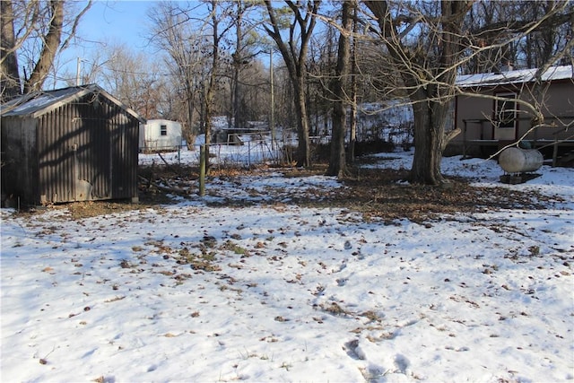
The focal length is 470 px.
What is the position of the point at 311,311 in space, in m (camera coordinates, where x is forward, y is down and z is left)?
(5.15, 1.31, -0.27)

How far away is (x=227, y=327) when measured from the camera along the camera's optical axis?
4.45 metres

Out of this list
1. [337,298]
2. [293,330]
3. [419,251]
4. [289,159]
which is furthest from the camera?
[289,159]

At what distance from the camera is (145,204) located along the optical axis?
11.5m

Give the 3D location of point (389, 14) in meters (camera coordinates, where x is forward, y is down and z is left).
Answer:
(10.30, -3.86, -2.24)

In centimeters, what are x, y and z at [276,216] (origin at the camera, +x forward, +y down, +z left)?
(980, 52, 21)

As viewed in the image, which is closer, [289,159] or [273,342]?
[273,342]

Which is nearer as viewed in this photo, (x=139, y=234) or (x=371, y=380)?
(x=371, y=380)

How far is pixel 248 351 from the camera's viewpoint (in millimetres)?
3906

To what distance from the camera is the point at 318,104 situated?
31125 mm

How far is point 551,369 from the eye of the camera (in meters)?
4.00

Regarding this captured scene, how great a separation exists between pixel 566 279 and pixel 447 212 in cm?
400

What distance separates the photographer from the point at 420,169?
544 inches

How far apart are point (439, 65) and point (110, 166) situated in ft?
29.2

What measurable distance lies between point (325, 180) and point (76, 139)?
779cm

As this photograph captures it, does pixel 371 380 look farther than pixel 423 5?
No

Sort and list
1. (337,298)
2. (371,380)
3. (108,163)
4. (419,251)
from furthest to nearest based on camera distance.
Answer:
(108,163) → (419,251) → (337,298) → (371,380)

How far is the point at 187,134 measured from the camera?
39.0 m

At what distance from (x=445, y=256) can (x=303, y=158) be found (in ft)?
45.3

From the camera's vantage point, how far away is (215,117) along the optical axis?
58.4 metres

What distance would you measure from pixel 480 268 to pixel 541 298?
40.2 inches

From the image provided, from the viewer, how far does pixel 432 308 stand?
17.9ft

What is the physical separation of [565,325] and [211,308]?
3.84 m
